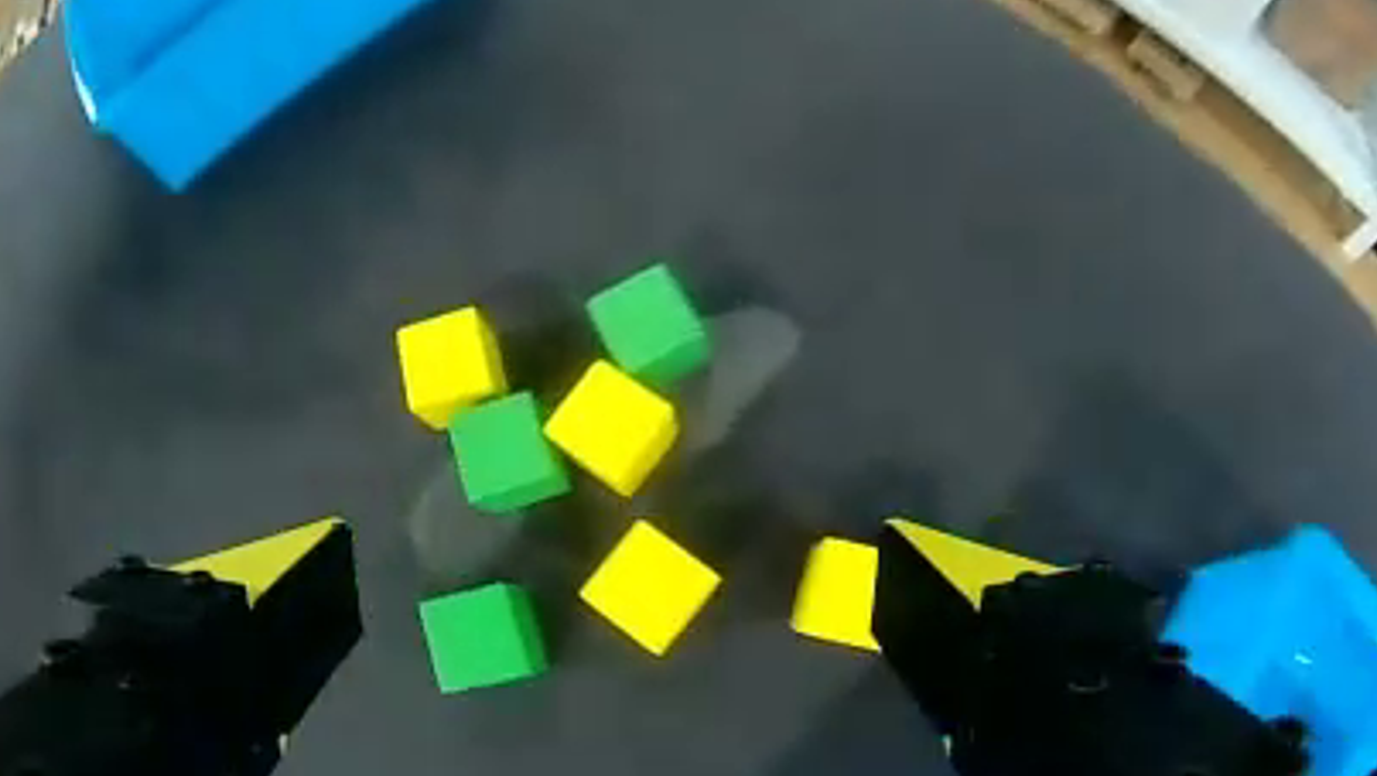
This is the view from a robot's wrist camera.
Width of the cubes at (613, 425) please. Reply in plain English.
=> About 3.6 cm.
